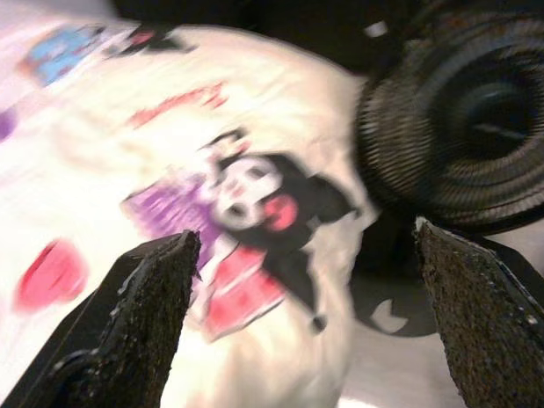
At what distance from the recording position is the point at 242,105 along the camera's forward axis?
465mm

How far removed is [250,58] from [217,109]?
0.374 ft

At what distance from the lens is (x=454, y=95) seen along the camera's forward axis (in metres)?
0.432

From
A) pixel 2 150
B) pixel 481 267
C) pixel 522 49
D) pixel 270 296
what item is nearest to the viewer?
pixel 481 267

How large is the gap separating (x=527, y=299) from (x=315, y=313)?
29.7 cm

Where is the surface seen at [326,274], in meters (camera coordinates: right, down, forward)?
(0.057, 0.074, 0.373)

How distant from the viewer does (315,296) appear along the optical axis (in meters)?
0.353

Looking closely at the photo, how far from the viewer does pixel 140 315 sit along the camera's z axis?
0.222 ft

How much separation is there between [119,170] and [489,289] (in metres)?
0.410

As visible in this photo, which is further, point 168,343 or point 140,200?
point 140,200

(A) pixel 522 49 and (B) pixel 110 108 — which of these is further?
(B) pixel 110 108

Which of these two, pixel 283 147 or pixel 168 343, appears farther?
pixel 283 147

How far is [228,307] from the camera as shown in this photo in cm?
32.1

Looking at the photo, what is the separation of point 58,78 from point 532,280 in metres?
0.641

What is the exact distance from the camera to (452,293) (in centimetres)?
8.7

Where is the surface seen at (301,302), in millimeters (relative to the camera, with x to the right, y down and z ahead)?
(28, 95, 342)

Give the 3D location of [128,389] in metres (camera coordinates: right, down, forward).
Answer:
(-0.026, 0.034, 0.065)

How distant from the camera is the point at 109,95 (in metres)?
0.507

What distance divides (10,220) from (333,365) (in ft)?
1.252

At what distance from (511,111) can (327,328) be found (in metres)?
0.337

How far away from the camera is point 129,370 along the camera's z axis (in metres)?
0.064

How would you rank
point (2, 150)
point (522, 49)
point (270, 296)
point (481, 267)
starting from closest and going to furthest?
point (481, 267), point (270, 296), point (522, 49), point (2, 150)

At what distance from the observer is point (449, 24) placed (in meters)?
0.392
